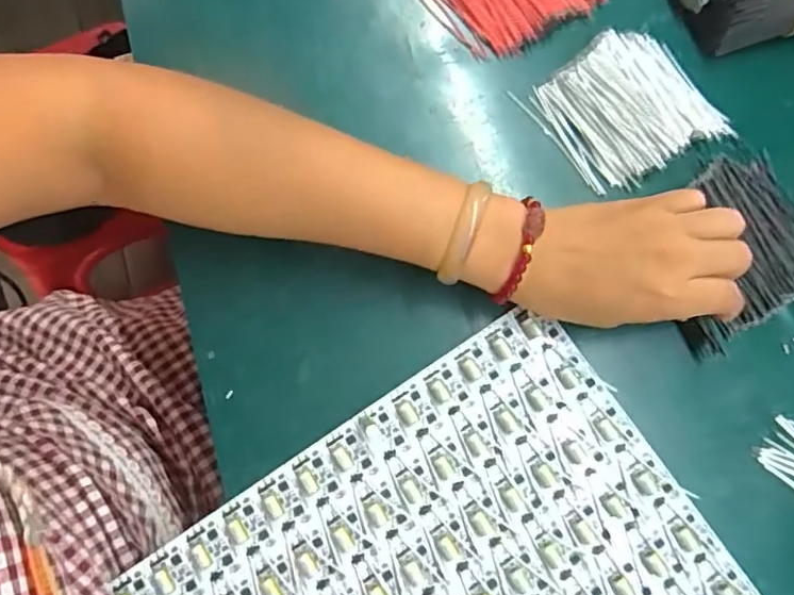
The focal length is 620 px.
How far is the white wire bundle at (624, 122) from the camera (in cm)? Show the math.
Edges: (513, 96), (736, 137)
Actual size ≈ 14.7 cm
Size in the image = √((736 − 513)² + (137 − 96)²) = 227 px
Depth = focal length × actual size ÷ size in the image = 620 × 14.7 ÷ 227 = 40.1 cm
